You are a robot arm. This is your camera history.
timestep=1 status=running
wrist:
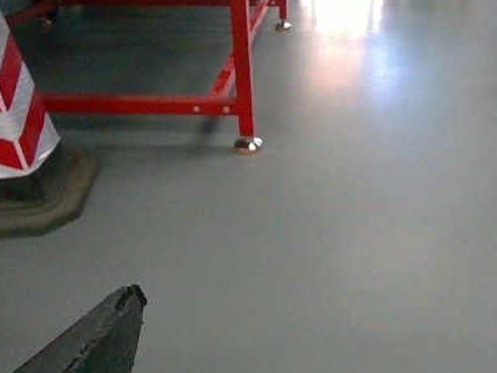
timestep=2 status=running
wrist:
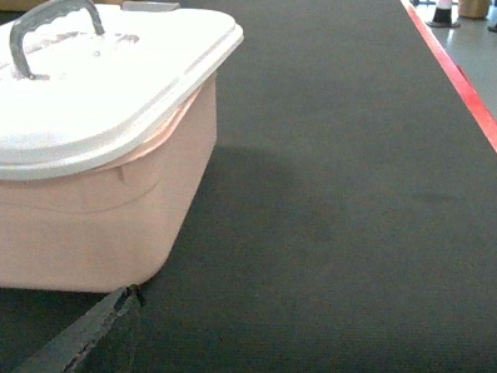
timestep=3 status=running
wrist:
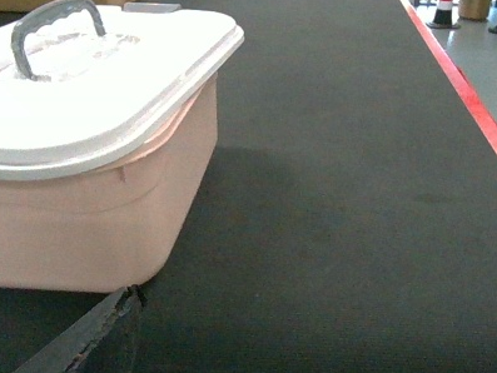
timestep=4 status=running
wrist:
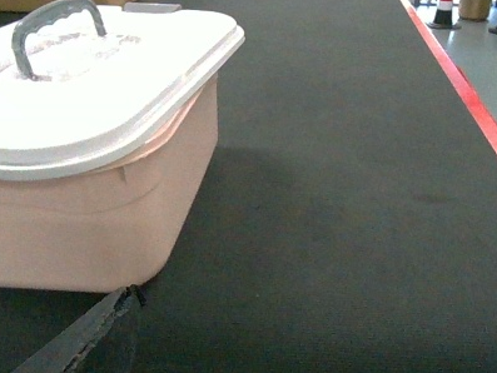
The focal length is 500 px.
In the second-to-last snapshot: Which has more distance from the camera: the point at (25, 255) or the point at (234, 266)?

The point at (234, 266)

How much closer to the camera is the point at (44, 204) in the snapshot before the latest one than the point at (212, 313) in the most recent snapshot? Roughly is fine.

2 in

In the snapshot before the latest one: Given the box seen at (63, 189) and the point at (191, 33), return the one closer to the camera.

The box seen at (63, 189)

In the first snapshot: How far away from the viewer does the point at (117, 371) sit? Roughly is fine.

4 in

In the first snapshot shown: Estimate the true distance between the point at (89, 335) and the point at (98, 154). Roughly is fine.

57 in

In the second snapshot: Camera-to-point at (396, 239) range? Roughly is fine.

19 in

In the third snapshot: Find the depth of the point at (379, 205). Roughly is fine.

21 in

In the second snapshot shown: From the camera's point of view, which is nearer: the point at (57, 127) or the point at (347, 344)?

The point at (57, 127)

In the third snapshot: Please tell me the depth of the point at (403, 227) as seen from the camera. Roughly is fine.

19 in

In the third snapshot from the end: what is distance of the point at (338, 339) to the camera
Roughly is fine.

15 in

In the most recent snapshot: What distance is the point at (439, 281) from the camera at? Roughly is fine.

17 in

